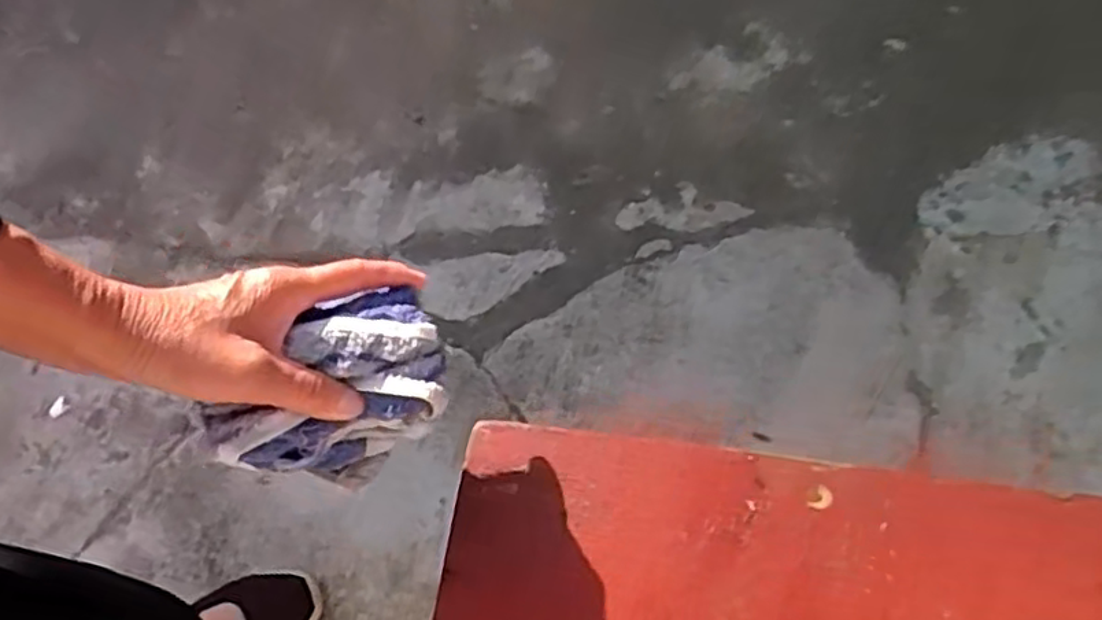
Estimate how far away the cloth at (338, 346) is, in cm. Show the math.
Endpoints: (215, 459), (418, 290)
Real size ~ 13.3 cm
Apparent size = sqrt((418 - 215)**2 + (459 - 290)**2) = 264 px
Focal length ~ 810 px
Distance from the camera = focal length * real size / apparent size = 810 * 13.3 / 264 = 40.8 cm
